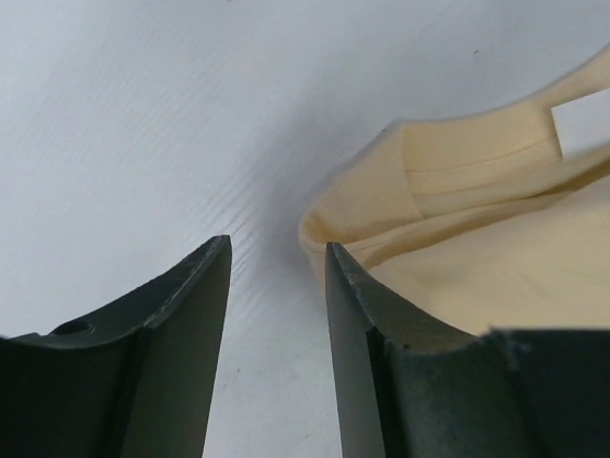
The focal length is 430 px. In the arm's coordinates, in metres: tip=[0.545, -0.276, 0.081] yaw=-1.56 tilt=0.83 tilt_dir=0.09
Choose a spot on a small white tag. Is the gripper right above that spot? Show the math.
Small white tag: pixel (588, 121)
Going straight down, the gripper lands at: (291, 229)
Error right in the picture ≈ 0.130 m
Error up in the picture ≈ 0.051 m
Picture right, in the arm's axes = (cos(yaw), sin(yaw)) = (cos(-1.56), sin(-1.56)) = (0.011, -1.000)
Picture up, in the arm's axes = (-sin(yaw), cos(yaw)) = (1.000, 0.011)
Move = error right × picture right + error up × picture up = 0.130 × (0.011, -1.000) + 0.051 × (1.000, 0.011) = (0.052, -0.129) m
New position = tip + move = (0.545, -0.276) + (0.052, -0.129) = (0.597, -0.405) m
Length of the move = √(0.052² + (-0.129)²) = 0.139 m
Lined up (within 0.02 m)? 0.139 ≥ 0.02, so no
